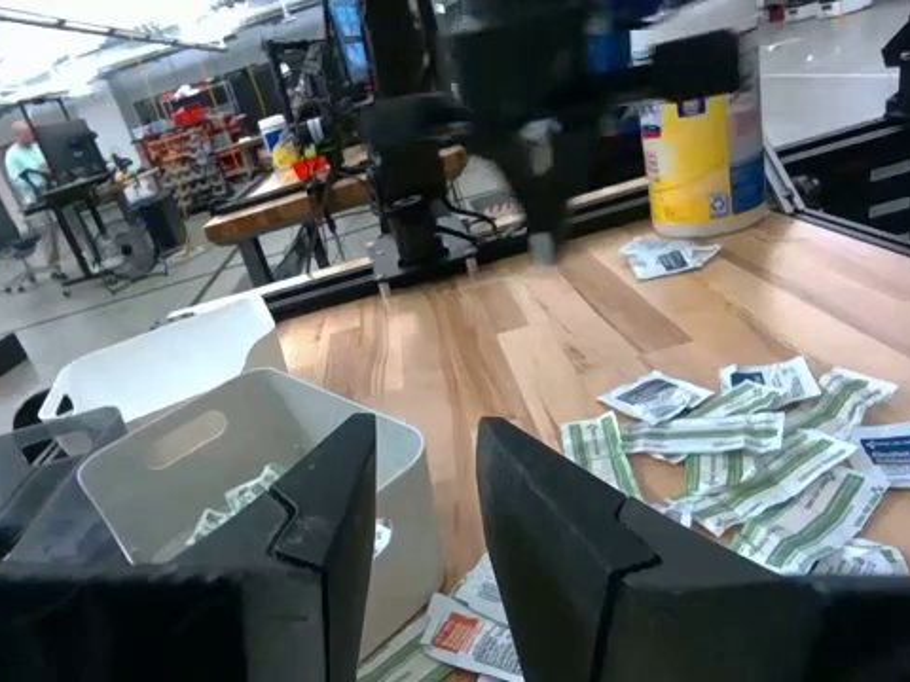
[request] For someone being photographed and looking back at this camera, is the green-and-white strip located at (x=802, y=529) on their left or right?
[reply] Left.
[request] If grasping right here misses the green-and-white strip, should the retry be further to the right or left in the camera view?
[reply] Right.
